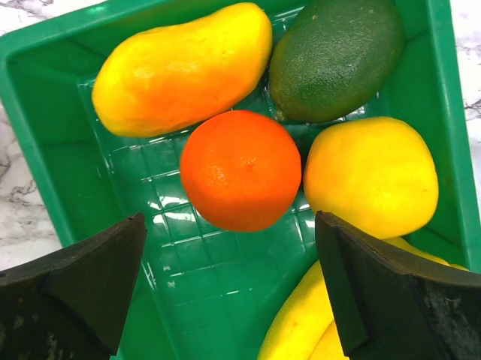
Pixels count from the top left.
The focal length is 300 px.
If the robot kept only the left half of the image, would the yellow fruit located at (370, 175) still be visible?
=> No.
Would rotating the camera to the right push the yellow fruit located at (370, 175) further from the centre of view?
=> No.
